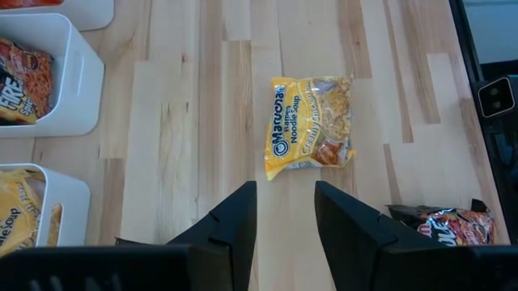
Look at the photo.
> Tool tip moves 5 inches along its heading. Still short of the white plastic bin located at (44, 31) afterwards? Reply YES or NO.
YES
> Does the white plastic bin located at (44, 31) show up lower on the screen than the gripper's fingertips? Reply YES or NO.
NO
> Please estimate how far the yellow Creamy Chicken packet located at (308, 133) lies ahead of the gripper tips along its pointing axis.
8.3 inches
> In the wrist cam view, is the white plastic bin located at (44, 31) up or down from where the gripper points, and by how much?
up 3.2 inches
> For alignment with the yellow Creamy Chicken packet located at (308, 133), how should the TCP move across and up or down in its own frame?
right 1.8 inches and down 1.5 inches
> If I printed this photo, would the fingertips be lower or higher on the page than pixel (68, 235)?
higher
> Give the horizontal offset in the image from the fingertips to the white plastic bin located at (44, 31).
left 11.6 inches
